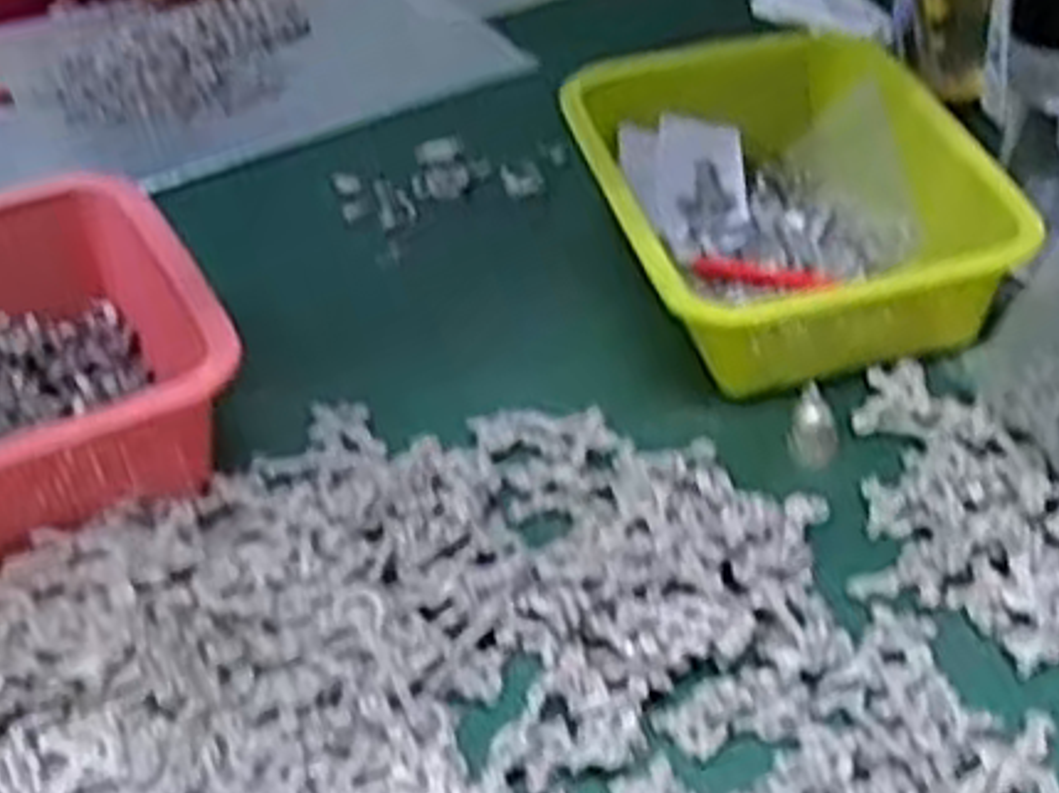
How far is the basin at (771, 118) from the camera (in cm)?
78.1
